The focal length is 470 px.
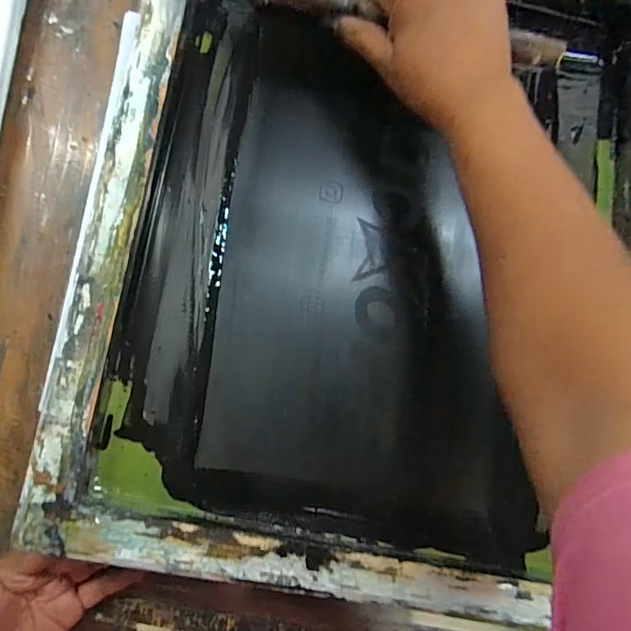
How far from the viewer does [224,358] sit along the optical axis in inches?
14.05

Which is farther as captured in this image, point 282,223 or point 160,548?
point 282,223

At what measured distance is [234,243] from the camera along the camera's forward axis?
382mm

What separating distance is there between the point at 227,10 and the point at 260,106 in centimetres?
9.0

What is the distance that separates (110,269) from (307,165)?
193 millimetres

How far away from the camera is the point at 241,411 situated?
0.353 m

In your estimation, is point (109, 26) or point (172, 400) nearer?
point (172, 400)

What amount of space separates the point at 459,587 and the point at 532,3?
20.84 inches

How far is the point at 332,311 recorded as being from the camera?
0.385 m

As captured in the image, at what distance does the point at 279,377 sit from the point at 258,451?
6.1 cm

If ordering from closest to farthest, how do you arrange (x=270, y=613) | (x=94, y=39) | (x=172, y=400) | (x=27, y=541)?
1. (x=27, y=541)
2. (x=172, y=400)
3. (x=270, y=613)
4. (x=94, y=39)

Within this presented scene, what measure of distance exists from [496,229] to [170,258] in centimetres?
23.4

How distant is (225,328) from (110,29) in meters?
0.293

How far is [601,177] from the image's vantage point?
1.545 ft

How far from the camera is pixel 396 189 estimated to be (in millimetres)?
427

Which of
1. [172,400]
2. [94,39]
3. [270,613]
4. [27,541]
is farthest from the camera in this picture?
[94,39]

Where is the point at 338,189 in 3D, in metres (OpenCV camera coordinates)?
(0.014, -0.105, 0.417)

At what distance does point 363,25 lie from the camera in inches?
14.95

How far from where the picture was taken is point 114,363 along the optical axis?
33.4 centimetres

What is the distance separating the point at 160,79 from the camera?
357 mm

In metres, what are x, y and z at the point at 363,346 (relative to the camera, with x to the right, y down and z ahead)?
(0.035, 0.027, 0.387)

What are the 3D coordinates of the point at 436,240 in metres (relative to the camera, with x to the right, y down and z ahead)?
(0.096, -0.060, 0.415)

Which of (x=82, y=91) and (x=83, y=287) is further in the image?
(x=82, y=91)
